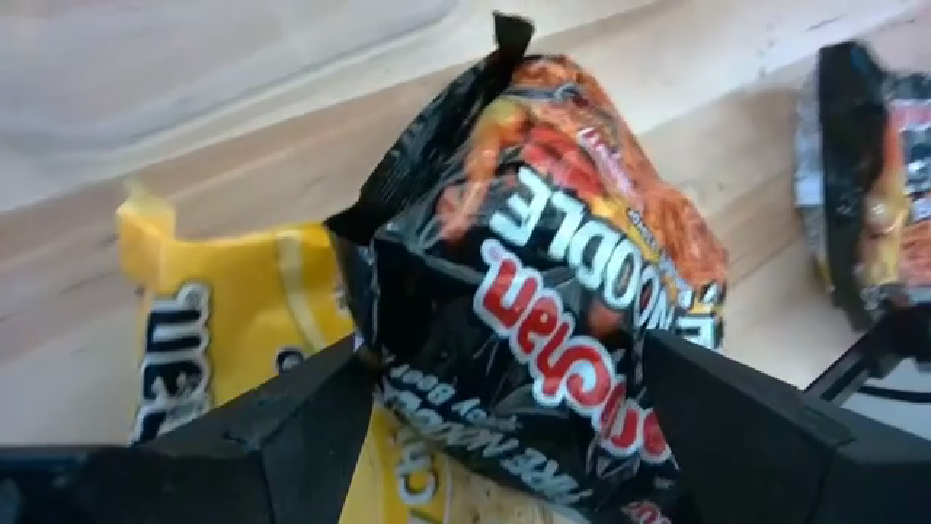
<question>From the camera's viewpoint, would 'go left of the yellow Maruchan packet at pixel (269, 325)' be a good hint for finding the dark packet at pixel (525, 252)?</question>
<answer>no</answer>
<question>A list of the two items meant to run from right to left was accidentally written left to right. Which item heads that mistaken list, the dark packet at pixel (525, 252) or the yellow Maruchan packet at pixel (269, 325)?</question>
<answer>the yellow Maruchan packet</answer>
